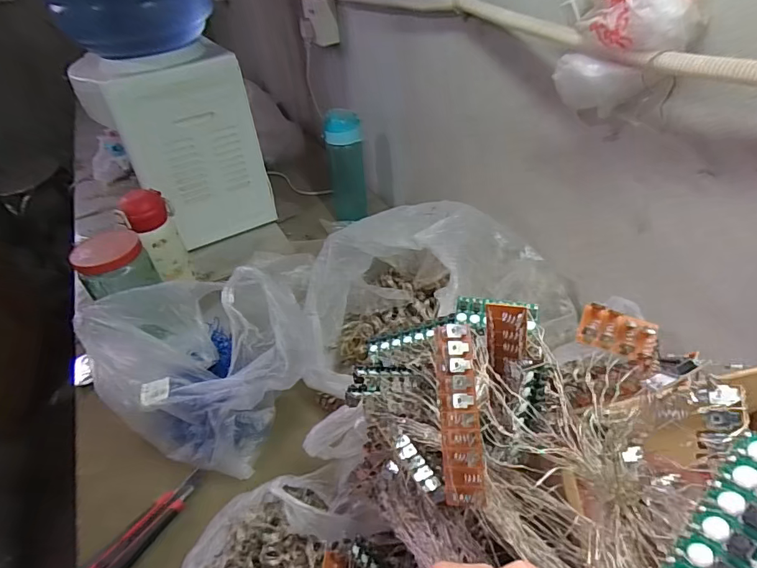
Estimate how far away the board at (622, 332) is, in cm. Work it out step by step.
Edges: (580, 320), (658, 346)
Actual size: about 4.5 cm
Apparent size = sqrt((658 - 580)^2 + (346 - 320)^2) = 82 px
Focal length: about 450 px
Depth = focal length * actual size / apparent size = 450 * 4.5 / 82 = 24.7 cm
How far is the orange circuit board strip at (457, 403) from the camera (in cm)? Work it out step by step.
Edges: (453, 324), (466, 505)
Actual size: about 9.8 cm
Apparent size = sqrt((466 - 453)^2 + (505 - 324)^2) = 181 px
Depth = focal length * actual size / apparent size = 450 * 9.8 / 181 = 24.4 cm
